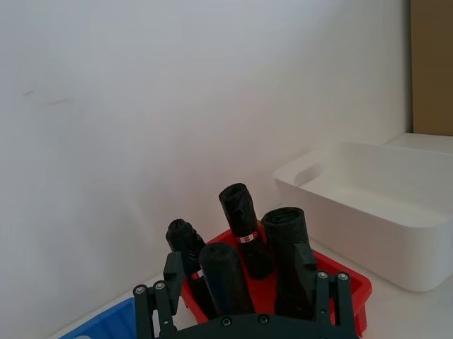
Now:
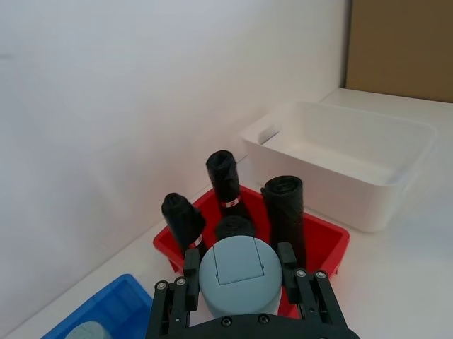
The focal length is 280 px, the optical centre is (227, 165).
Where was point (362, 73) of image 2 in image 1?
[430, 115]
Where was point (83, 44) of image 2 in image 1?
[125, 90]
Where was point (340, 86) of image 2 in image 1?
[406, 131]
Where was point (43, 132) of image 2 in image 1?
[86, 161]
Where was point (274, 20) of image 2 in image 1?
[314, 65]
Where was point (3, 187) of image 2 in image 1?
[50, 204]
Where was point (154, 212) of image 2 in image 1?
hidden
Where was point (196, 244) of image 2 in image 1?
[199, 275]
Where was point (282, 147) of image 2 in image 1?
[324, 191]
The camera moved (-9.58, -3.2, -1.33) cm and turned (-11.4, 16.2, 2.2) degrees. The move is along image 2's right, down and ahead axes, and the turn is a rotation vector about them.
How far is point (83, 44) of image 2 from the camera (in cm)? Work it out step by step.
Same point in image 1: (125, 90)
Lens distortion: small
With the camera's turn undone = (125, 90) rotated by (11.4, -16.2, -2.2) degrees = (2, 13)
Shift in x = 2 − 83 = -81 px
Pixels from centre = 2 − 227 = -225 px
Depth = (focal length × move right − pixels from centre × move ahead) / shift = (280 × (-9.58) − (-225) × (-1.33)) / (-81) = (-2682.4 − 299.25) / (-81) = -2981.65 / (-81) = 36.8 cm
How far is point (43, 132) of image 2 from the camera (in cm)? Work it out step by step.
Same point in image 1: (86, 161)
Lens distortion: small
With the camera's turn undone = (86, 161) rotated by (11.4, -16.2, -2.2) degrees = (-40, 105)
Shift in x = -40 − 43 = -83 px
Pixels from centre = -40 − 227 = -267 px
Depth = (focal length × move right − pixels from centre × move ahead) / shift = (280 × (-9.58) − (-267) × (-1.33)) / (-83) = (-2682.4 − 355.11) / (-83) = -3037.51 / (-83) = 36.6 cm
